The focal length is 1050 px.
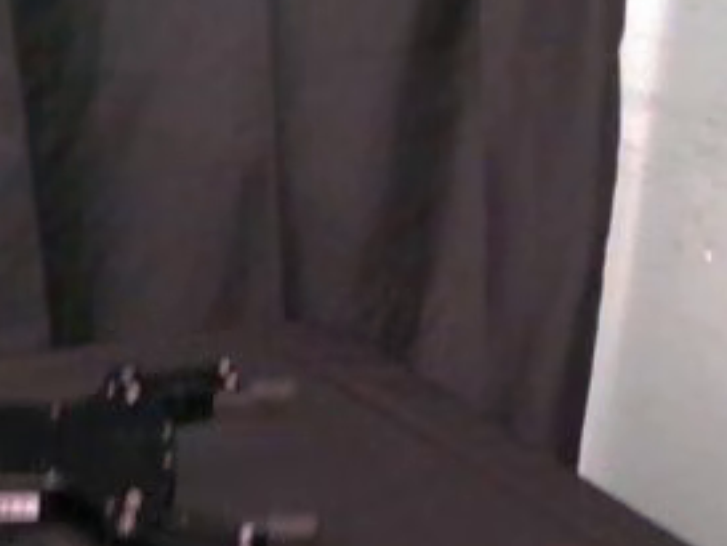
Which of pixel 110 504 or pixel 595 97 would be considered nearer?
pixel 110 504

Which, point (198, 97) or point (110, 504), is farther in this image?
point (198, 97)

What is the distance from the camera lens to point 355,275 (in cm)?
94.6

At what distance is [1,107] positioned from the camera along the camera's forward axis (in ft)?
2.56

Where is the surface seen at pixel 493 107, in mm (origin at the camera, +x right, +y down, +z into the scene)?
(115, -142, 936)

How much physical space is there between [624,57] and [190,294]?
45.0 centimetres

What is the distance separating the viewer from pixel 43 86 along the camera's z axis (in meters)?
0.79

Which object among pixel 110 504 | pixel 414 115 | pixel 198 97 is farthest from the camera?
pixel 414 115

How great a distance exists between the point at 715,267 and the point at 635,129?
151 millimetres

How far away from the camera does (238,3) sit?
0.84 metres

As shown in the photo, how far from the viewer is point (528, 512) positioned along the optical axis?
0.60 metres

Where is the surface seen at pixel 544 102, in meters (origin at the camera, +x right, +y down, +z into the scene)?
(0.160, -0.147, 0.936)

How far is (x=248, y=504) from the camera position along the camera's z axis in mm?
607

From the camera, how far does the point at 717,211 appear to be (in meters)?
0.90

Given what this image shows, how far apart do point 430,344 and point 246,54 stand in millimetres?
311

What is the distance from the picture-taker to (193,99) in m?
0.85

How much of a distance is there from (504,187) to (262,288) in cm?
23.5

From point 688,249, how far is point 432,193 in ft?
0.77

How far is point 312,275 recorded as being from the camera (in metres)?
0.93

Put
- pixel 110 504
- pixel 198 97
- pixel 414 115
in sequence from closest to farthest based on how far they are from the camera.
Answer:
pixel 110 504 → pixel 198 97 → pixel 414 115

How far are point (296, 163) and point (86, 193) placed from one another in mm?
170

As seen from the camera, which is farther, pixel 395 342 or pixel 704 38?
pixel 395 342

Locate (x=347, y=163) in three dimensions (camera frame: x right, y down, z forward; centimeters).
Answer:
(-1.2, -9.0, 91.0)
